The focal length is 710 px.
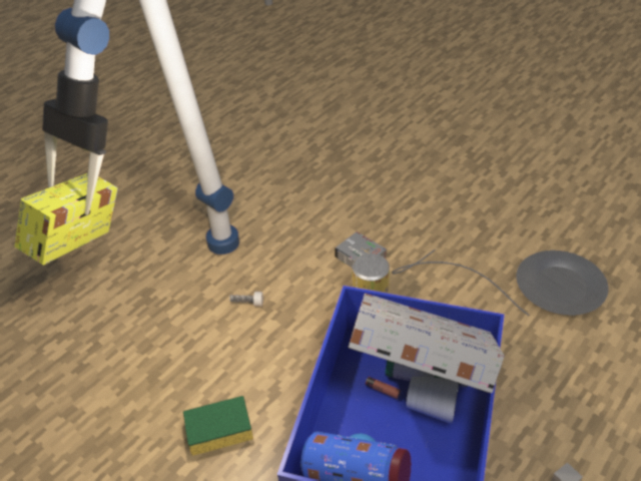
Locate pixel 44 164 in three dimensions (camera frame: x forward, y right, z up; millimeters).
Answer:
(1873, -726, 199)

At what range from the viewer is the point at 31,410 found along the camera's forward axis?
51.88 inches

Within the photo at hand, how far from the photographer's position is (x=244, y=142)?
190.9cm

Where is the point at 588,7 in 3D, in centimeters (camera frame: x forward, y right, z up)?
(239.7, 90.2, 78.4)

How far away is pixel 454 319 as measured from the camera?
132.1cm

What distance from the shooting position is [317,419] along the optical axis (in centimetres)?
127.6

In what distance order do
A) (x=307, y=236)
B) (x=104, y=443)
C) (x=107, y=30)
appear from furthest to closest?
(x=307, y=236)
(x=104, y=443)
(x=107, y=30)

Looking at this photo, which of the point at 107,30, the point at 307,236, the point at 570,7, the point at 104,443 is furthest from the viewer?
the point at 570,7

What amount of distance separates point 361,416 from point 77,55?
76.9cm

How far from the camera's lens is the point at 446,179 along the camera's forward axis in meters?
1.760

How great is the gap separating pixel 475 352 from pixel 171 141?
1135mm

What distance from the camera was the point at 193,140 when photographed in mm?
1383

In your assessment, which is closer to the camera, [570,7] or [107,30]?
[107,30]

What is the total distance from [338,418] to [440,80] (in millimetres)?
1184

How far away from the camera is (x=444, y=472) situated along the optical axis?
1191mm

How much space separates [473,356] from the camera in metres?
1.100

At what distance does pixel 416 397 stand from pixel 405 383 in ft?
0.306

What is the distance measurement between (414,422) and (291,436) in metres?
0.255

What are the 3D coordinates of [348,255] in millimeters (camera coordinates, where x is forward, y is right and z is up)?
(1541, 60, -31)

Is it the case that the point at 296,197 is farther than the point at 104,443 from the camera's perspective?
Yes

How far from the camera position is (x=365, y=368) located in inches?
53.25

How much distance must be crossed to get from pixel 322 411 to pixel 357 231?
45.5cm

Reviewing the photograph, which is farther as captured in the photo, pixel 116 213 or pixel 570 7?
pixel 570 7
